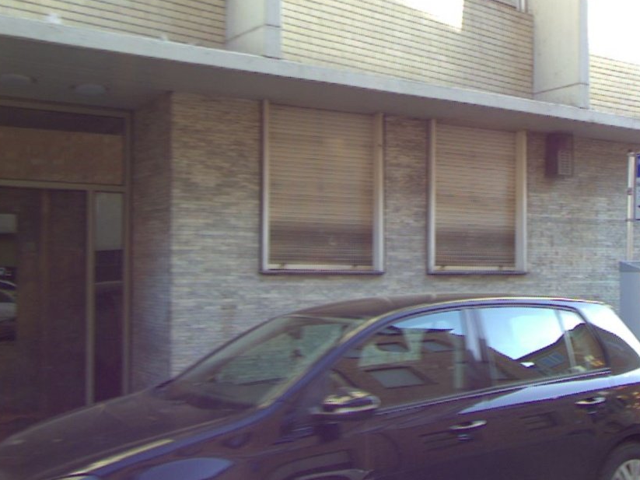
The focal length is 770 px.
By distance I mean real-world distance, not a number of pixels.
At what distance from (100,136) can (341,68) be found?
117 inches

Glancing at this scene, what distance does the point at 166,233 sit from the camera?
675 centimetres

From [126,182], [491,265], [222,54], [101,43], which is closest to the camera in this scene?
[101,43]

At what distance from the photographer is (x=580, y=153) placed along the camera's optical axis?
8749mm

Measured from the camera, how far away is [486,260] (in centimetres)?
830

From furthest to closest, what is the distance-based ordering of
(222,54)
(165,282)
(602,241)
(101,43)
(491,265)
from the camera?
(602,241), (491,265), (165,282), (222,54), (101,43)

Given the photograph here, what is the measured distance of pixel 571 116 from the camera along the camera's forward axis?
808 centimetres

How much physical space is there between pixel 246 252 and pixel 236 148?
35.8 inches

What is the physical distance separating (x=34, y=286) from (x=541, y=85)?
5520mm

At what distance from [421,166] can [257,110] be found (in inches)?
72.1

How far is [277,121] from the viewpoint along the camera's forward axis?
7285mm

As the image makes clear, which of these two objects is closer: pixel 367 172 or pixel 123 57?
pixel 123 57

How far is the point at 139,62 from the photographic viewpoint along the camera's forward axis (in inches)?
239

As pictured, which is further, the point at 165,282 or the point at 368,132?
the point at 368,132

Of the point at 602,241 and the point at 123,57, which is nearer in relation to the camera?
the point at 123,57

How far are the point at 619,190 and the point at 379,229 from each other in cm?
324

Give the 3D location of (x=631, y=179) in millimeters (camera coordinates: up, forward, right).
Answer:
(661, 8472, 3527)

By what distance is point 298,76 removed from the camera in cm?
656

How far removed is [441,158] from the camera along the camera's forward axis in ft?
26.4

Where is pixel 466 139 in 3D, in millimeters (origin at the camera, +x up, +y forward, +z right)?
(1040, 8213, 1587)

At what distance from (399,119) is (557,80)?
184cm

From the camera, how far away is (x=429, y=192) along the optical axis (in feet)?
26.2

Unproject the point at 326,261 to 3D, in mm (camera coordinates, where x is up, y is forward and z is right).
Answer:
(-202, 7443, 72)
